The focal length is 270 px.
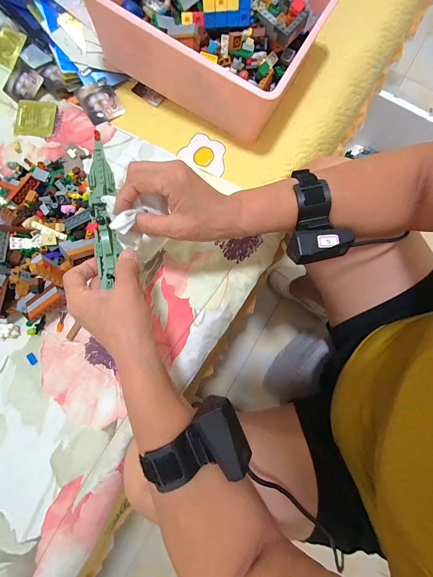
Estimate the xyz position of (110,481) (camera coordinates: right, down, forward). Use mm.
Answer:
(-138, 251, 347)

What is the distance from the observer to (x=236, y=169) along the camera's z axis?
0.421 m

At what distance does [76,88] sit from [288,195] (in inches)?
16.58

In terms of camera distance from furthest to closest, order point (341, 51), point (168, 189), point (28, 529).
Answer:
point (341, 51) → point (28, 529) → point (168, 189)

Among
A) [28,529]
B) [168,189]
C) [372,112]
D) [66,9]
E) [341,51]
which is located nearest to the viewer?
[168,189]

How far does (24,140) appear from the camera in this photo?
1.429ft

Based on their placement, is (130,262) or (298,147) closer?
(130,262)

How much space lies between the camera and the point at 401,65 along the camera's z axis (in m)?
0.976

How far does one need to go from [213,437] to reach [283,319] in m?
0.653

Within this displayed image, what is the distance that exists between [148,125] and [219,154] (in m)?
0.129

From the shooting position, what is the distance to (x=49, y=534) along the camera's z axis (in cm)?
32.5

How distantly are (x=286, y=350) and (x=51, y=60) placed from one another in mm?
776

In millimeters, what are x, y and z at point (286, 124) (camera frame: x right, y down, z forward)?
(116, -272, 440)

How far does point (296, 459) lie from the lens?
350 millimetres

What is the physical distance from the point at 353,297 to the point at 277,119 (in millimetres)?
321

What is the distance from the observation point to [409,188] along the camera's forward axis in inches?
11.16

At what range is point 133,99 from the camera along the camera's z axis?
17.66 inches

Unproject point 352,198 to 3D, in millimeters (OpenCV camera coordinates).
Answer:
(147, -98, 289)

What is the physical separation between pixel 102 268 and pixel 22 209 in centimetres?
19.9

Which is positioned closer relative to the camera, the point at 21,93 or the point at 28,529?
the point at 28,529

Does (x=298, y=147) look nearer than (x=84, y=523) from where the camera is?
No

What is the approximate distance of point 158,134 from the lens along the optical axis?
0.433m

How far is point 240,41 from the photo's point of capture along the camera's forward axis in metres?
0.360
